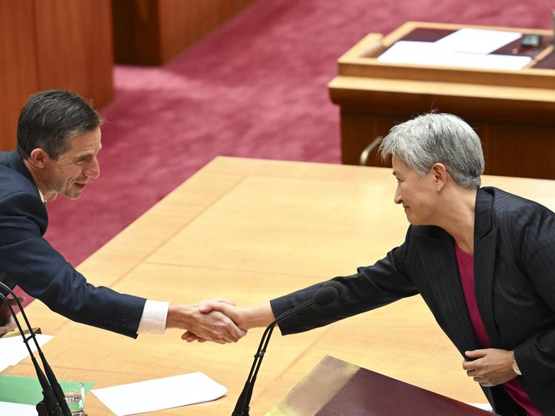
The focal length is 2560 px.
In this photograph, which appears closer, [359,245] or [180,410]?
[180,410]

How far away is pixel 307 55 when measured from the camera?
15.9 m

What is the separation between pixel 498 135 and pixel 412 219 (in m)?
4.47

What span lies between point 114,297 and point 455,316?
1.12 metres

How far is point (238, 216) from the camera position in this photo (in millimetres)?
8202

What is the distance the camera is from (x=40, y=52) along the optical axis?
41.2 feet

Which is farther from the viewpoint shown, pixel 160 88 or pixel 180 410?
pixel 160 88

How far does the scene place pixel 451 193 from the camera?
5114mm

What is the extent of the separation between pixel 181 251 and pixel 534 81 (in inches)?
91.5

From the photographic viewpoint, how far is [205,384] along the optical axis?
6.00m

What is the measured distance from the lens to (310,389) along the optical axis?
5.11 metres

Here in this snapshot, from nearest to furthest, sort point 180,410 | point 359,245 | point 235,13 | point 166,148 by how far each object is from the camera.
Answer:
point 180,410, point 359,245, point 166,148, point 235,13

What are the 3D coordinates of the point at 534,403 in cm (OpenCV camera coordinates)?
(51, 39, 512)

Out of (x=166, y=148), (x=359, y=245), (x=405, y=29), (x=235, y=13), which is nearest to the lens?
(x=359, y=245)

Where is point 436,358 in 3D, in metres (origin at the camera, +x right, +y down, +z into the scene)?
(0.39, 0.37, 6.25)

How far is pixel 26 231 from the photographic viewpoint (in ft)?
19.3

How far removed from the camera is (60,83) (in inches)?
514

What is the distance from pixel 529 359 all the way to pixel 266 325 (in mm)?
1488

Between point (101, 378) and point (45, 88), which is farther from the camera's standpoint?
point (45, 88)

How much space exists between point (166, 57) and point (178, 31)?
22cm

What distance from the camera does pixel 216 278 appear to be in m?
7.25

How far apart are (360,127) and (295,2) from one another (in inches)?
311

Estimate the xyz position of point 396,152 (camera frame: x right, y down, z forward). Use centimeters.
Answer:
(24, -11, 519)
